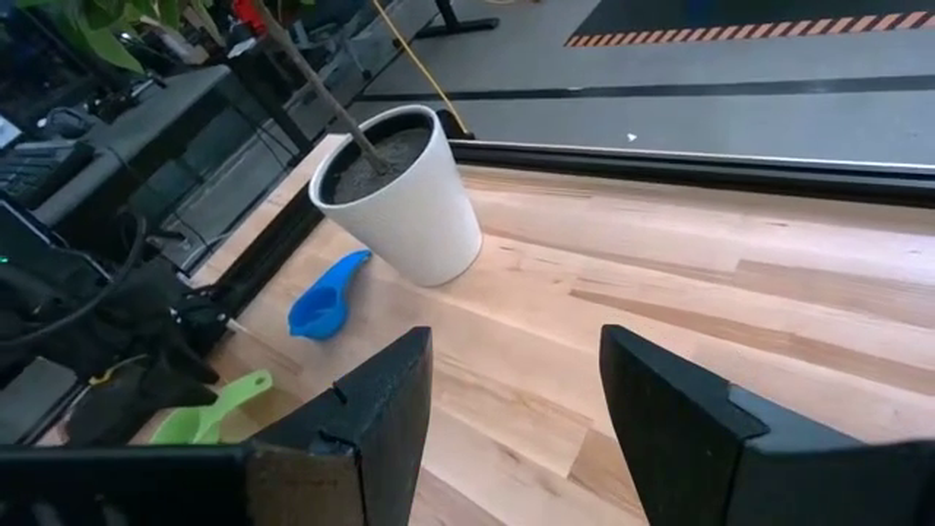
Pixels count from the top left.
If the gripper and the blue handle were listed in the camera's left-to-right order, would the blue handle come last?
A) yes
B) no
Answer: B
Would a rule saying the gripper must be to the left of the blue handle, in the camera's view, be satisfied?
A) yes
B) no
Answer: B
